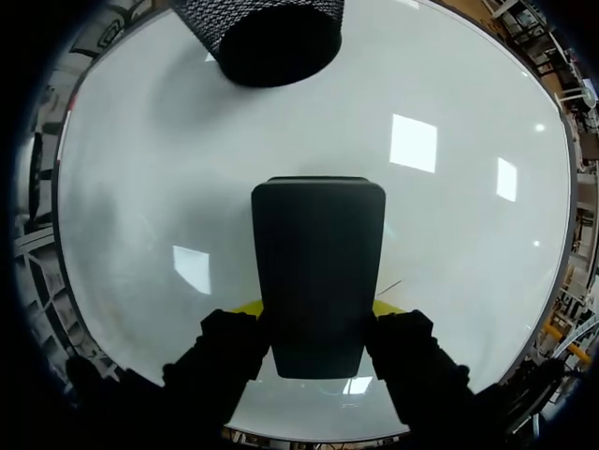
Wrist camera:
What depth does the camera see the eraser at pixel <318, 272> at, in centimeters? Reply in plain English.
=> From the lens, the eraser at pixel <318, 272> is about 7.6 centimeters away.
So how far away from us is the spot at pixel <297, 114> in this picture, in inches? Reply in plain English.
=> Looking through the camera, the spot at pixel <297, 114> is about 3.8 inches away.
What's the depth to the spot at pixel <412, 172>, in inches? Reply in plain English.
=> Relative to the camera, the spot at pixel <412, 172> sits at a depth of 3.9 inches.
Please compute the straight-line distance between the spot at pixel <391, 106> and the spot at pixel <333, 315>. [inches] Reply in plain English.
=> In the real scene, the spot at pixel <391, 106> and the spot at pixel <333, 315> are separated by 4.6 inches, point to point.
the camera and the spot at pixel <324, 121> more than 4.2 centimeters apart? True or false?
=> true
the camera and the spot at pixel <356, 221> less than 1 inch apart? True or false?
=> false
